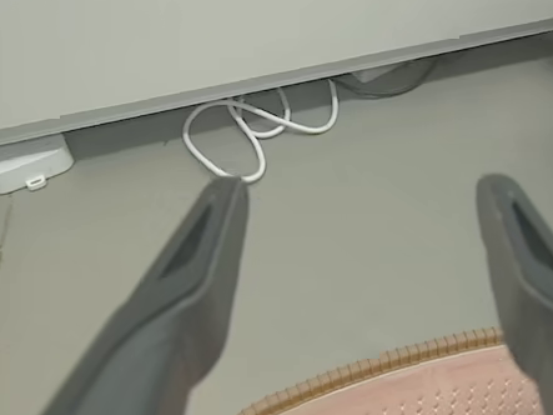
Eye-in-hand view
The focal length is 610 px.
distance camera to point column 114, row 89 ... 27.5 in
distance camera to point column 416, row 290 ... 23.4 in
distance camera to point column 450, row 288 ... 23.3 in
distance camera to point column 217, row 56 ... 27.3 in
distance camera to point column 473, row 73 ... 32.1 in
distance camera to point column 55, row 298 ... 25.3 in
